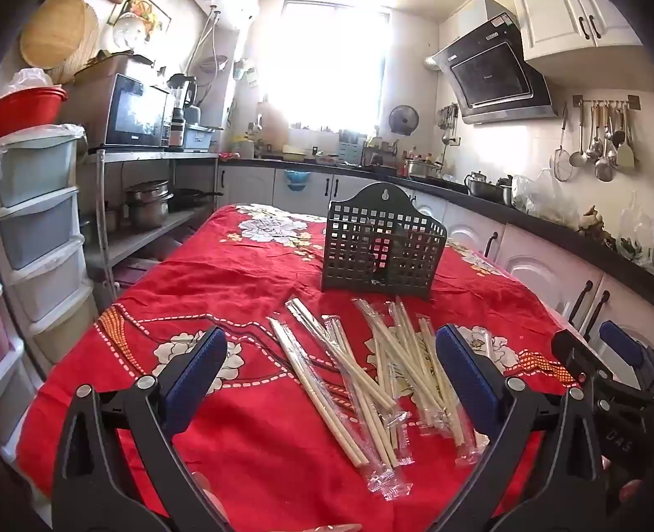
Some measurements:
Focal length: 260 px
Tell me the distance from the viewpoint to the point at (332, 122). Use a full sentence. The picture puts the point at (332, 122) at a depth of 212.6 centimetres.
Estimate the distance from the camera to the point at (426, 296). Use a full sentence. The distance between the camera and the point at (426, 296) comes out to 38.6 centimetres.
How much farther from the camera is the point at (136, 149) than the point at (197, 360)? Use a full sentence. Along the optical axis, the point at (136, 149) is offset behind the point at (197, 360) by 62.8 centimetres.
Kindly provide the distance between the point at (136, 149) and the point at (332, 122). Use a full sentence. Measured in 3D, the distance from the point at (136, 149) to the point at (332, 122) is 185.3 centimetres.
